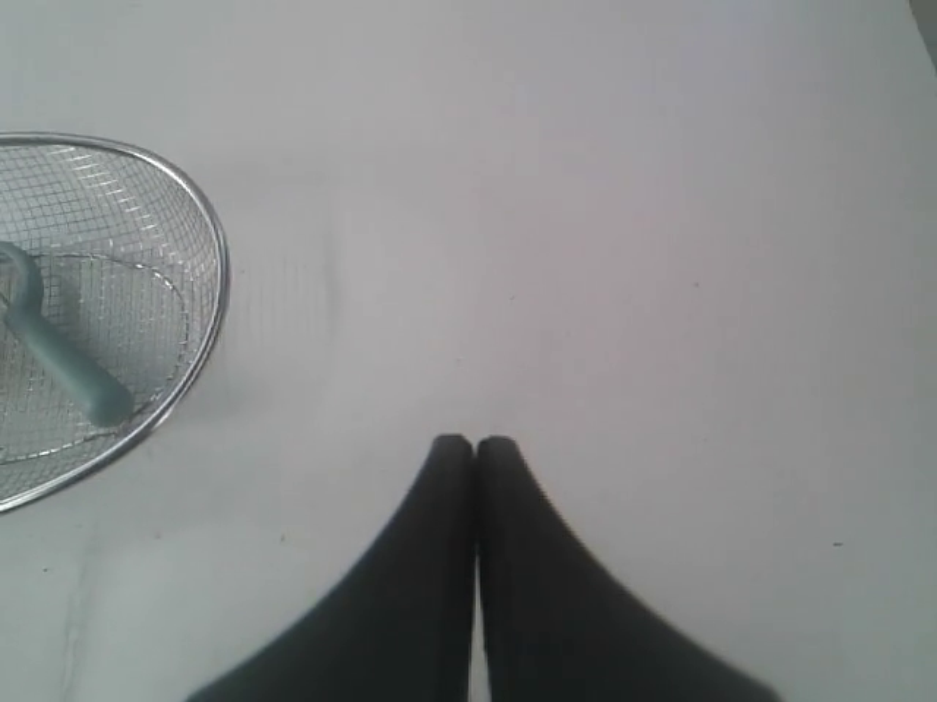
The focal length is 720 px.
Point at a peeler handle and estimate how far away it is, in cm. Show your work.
Location: (95, 391)
Endpoints: (54, 378), (81, 352)
Apparent size = √((81 − 54)² + (378 − 352)²) = 37 px
Real size ≈ 2.1 cm
Depth = focal length × real size / apparent size = 720 × 2.1 / 37 = 40.9 cm
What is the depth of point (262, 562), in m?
0.378
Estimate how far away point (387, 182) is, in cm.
46.9
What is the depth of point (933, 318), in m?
0.399
